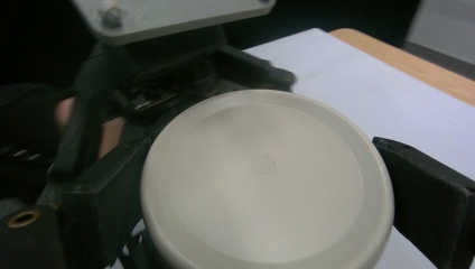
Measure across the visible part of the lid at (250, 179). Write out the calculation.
Actual size ~ 7.3 cm
Edges: (142, 179), (389, 179)
Size in pixels = 389 - 142 = 247 px
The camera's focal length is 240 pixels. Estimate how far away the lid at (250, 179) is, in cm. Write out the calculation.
Depth = focal length * actual size / size in pixels = 240 * 7.3 / 247 = 7.1 cm
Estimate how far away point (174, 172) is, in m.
0.074
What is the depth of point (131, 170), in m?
0.073
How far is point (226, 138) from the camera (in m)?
0.083
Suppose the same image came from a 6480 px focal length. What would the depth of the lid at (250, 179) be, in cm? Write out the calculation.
Depth = focal length * actual size / size in pixels = 6480 * 7.3 / 247 = 191.5 cm
